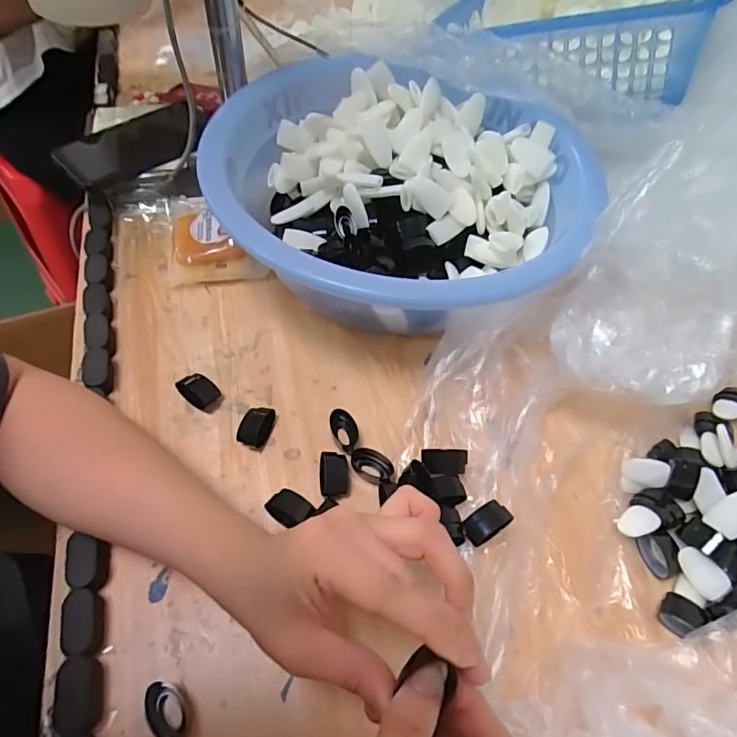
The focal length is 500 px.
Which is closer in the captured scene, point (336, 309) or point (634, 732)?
point (634, 732)

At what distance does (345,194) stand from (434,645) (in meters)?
0.407

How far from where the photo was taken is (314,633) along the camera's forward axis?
0.216 meters

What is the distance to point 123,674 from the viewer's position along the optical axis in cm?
29.7

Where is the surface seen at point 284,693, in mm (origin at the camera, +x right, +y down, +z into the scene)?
(-50, 194, 294)

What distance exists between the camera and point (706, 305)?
0.354 metres

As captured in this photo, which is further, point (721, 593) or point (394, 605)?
point (721, 593)

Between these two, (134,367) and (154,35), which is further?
(154,35)

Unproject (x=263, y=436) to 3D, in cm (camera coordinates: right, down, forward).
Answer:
(-8.1, 5.2, 38.3)

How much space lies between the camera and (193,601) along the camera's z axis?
0.321 metres

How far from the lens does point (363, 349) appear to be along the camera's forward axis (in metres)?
0.450

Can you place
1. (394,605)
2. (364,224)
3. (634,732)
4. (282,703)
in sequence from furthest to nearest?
(364,224)
(282,703)
(634,732)
(394,605)

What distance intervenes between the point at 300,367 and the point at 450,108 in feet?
1.100

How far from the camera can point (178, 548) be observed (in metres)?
0.266

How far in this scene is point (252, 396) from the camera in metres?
0.414

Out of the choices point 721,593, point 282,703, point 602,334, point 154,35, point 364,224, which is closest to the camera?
point 282,703

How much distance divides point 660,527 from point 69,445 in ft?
1.306

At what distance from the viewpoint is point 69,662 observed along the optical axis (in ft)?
0.931

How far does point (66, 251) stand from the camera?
3.251ft

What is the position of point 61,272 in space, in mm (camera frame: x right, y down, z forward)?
(-659, -205, 1077)

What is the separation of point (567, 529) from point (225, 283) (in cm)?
36.7

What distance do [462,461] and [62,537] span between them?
28.1cm

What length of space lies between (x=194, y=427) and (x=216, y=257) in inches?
6.49
